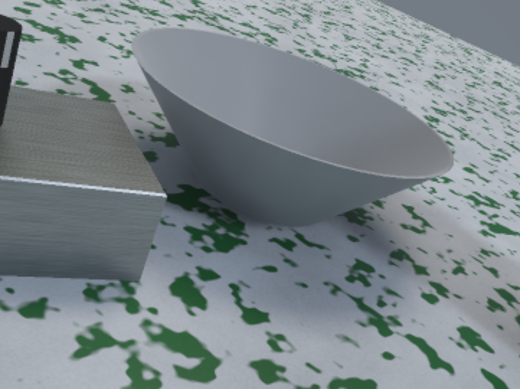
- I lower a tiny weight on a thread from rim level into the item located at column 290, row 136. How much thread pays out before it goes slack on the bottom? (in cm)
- approx. 4 cm
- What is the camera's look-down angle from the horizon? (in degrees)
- approx. 23°
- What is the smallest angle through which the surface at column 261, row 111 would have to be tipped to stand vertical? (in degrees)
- approx. 41°
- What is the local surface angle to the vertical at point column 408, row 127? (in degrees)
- approx. 41°
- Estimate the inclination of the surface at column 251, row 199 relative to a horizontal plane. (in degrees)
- approx. 49°
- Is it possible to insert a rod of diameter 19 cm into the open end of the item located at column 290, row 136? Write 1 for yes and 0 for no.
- 0
